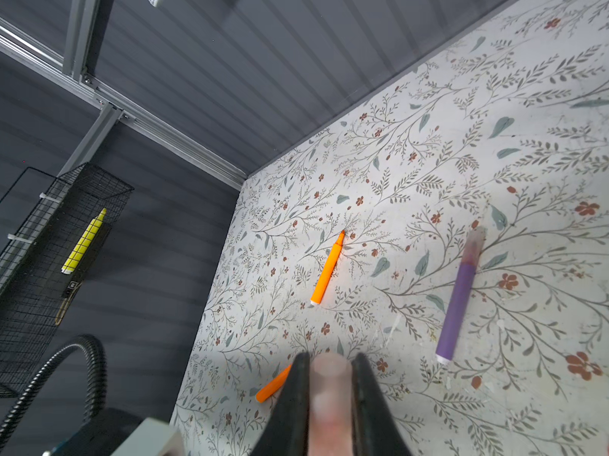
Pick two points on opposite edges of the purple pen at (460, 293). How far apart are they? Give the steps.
Physical size ~ 14.0 cm
Edge pixels: (441, 363), (479, 227)
Apparent size = sqrt((479 - 441)**2 + (363 - 227)**2) = 141 px
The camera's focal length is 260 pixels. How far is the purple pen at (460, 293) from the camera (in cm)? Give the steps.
Depth = focal length * physical size / apparent size = 260 * 14.0 / 141 = 25.8 cm
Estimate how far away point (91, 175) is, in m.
0.599
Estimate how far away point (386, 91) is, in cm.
51.1
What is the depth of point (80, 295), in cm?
55.8
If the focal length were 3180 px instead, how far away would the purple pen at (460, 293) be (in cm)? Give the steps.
Depth = focal length * physical size / apparent size = 3180 * 14.0 / 141 = 315.7 cm
